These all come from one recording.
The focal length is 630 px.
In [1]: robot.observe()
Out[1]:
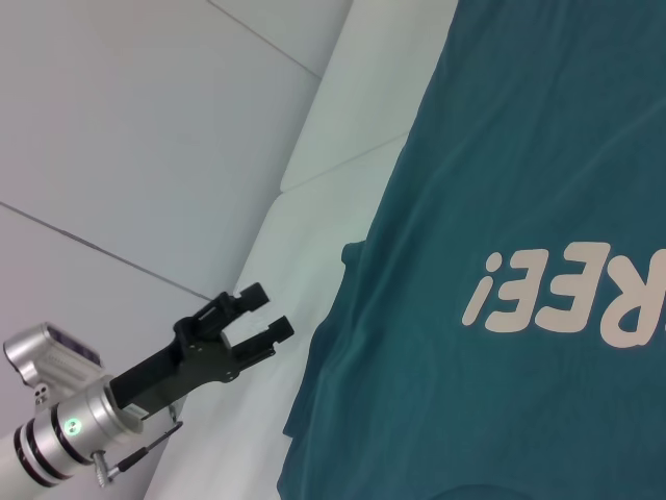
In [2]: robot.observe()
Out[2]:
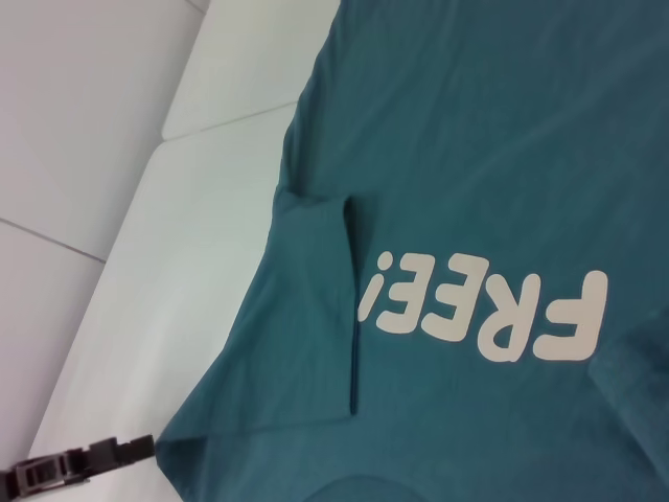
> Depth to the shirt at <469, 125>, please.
0.430m
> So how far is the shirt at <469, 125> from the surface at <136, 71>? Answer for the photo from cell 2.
0.597m
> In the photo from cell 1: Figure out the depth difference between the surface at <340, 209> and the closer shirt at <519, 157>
0.238m
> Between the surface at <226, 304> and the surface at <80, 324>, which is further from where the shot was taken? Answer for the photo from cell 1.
The surface at <80, 324>
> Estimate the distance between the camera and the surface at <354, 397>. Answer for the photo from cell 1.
0.469m
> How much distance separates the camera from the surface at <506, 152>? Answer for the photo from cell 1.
0.459m
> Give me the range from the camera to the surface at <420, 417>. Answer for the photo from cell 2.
0.367m
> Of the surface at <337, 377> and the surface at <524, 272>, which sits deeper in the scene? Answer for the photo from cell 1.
The surface at <337, 377>
